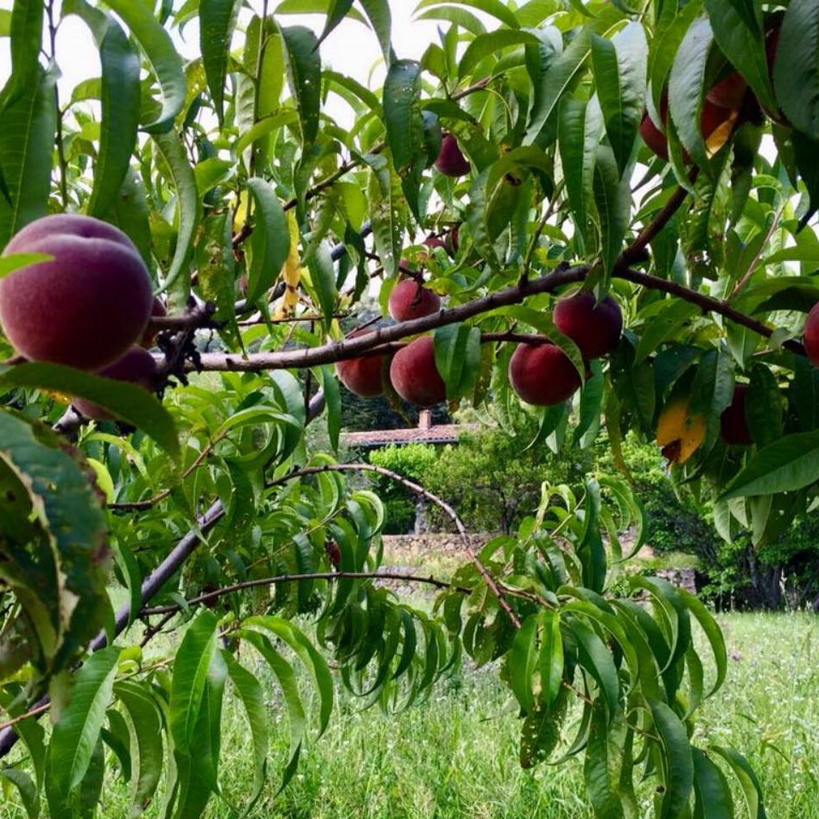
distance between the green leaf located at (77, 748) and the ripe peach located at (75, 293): 26cm.
